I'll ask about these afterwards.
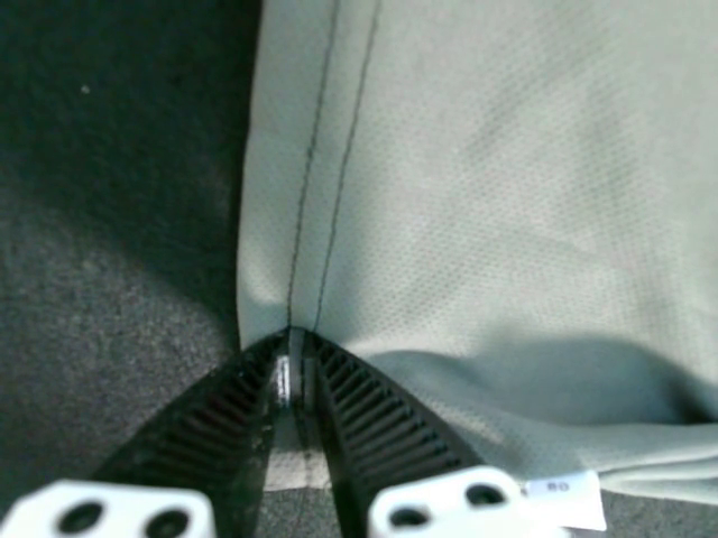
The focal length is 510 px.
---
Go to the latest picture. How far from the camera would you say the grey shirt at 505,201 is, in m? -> roughly 0.129 meters
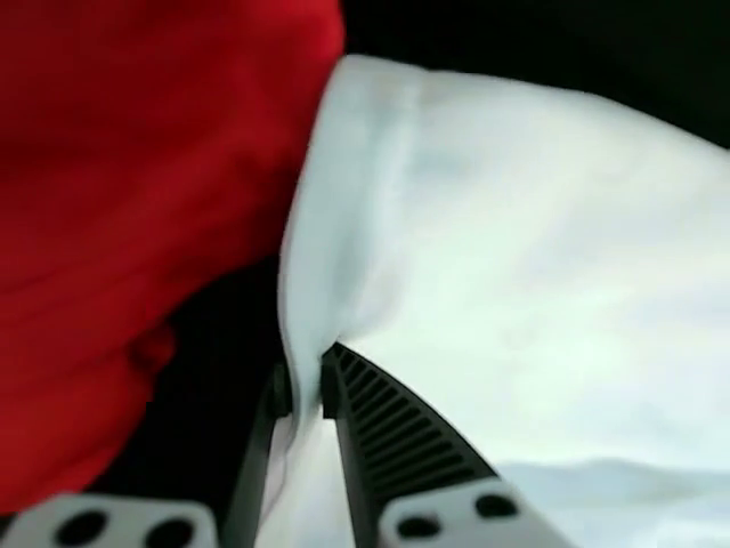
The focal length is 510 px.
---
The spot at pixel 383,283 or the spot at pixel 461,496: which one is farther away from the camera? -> the spot at pixel 383,283
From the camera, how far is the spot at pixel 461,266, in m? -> roughly 0.154 meters
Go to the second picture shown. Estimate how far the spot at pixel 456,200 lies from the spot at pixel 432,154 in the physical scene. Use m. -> roughly 0.015 meters
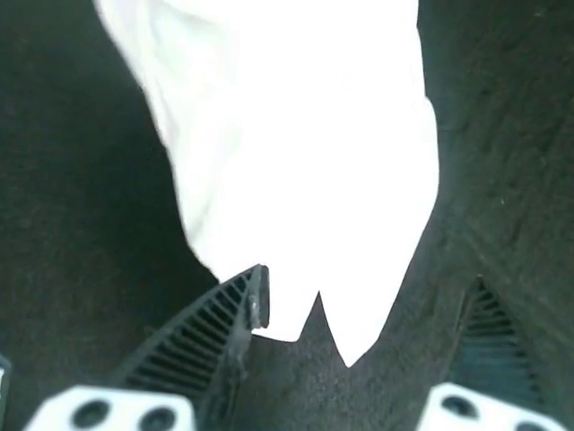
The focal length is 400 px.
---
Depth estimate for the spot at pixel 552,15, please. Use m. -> roughly 0.172 meters
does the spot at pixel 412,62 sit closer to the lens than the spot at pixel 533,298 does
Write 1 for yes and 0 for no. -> 1
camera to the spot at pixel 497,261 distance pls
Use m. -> roughly 0.198 meters
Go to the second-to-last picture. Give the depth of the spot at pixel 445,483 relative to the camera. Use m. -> roughly 0.089 meters
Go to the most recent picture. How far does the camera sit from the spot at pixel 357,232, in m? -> roughly 0.192 meters
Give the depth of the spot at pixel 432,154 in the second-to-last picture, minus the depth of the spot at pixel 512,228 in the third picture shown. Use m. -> -0.051 meters
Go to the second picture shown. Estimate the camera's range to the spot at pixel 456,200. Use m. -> roughly 0.146 meters
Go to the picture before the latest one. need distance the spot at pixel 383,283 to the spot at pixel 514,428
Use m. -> roughly 0.071 meters
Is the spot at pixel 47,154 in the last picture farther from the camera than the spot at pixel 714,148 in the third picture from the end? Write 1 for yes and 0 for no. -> 1
